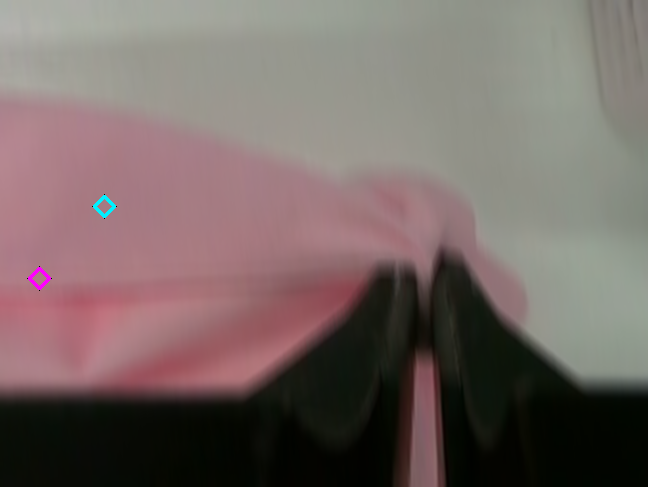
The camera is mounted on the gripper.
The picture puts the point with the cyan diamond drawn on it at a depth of 9.4 in.
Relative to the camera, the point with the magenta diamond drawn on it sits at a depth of 9.6 in.
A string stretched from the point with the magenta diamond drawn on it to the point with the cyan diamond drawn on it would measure 1.2 in.
